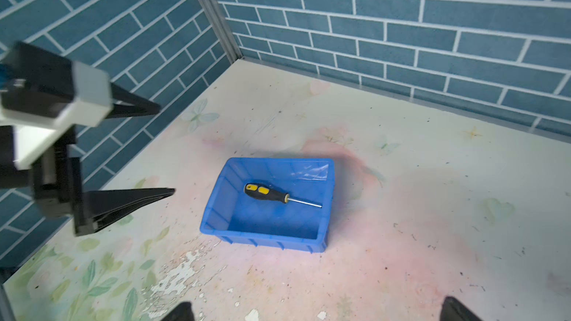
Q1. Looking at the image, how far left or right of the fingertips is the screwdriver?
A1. Left 3.7 inches.

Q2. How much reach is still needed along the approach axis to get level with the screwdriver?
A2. 12.5 inches.

